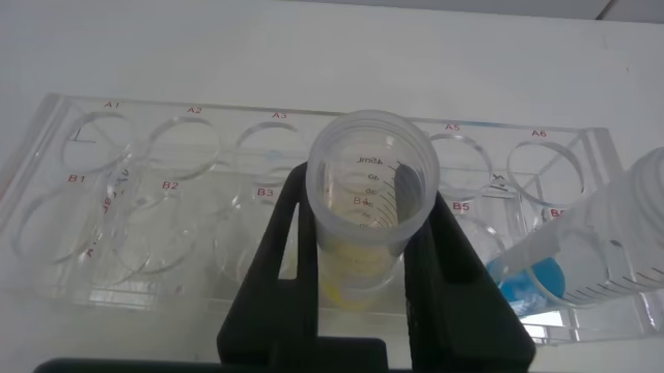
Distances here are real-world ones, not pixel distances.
| spatial distance the spot at pixel (138, 68) to the spot at pixel (67, 24) | 9 cm |
| spatial distance the spot at pixel (485, 330) to the spot at pixel (354, 346) | 3 cm |
| spatial distance the spot at pixel (426, 282) to the spot at pixel (524, 278) | 7 cm |
| the spot at pixel (354, 346) camera range | 7 cm |
| camera range to the spot at pixel (462, 299) | 7 cm |
| the spot at pixel (426, 282) depth | 8 cm |
